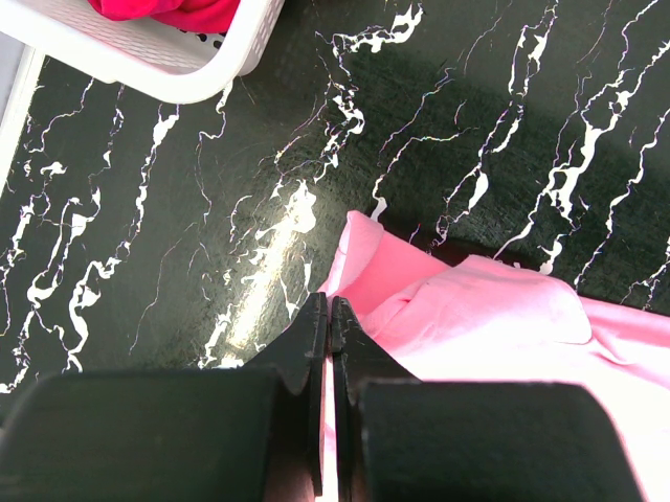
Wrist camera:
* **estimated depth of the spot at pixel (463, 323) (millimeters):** 245
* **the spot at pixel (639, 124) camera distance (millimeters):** 270
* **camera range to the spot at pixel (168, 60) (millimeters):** 239
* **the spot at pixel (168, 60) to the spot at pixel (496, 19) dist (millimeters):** 215
